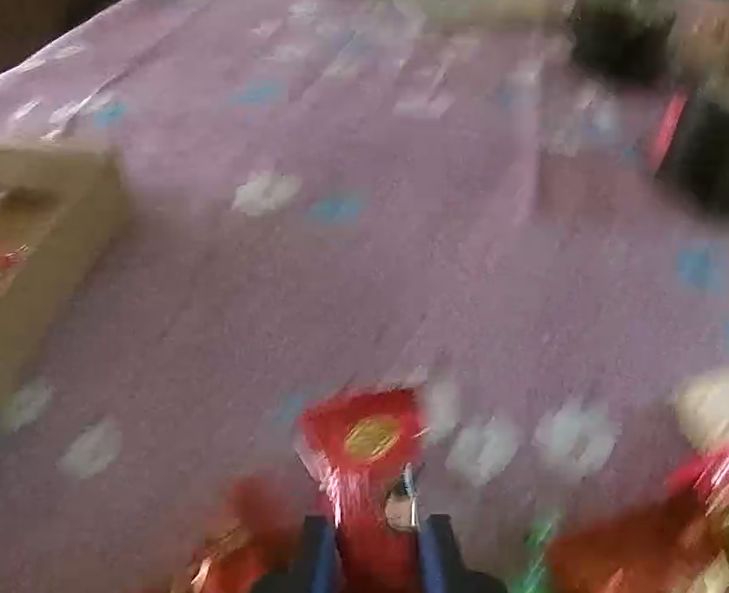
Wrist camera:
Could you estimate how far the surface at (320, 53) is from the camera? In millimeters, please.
301 millimeters.
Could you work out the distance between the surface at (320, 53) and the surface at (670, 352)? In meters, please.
0.252 meters.
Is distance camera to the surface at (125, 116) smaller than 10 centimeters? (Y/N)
N.
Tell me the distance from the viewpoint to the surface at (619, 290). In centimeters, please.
17.8 centimeters.
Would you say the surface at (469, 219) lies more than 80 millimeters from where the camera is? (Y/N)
Y.
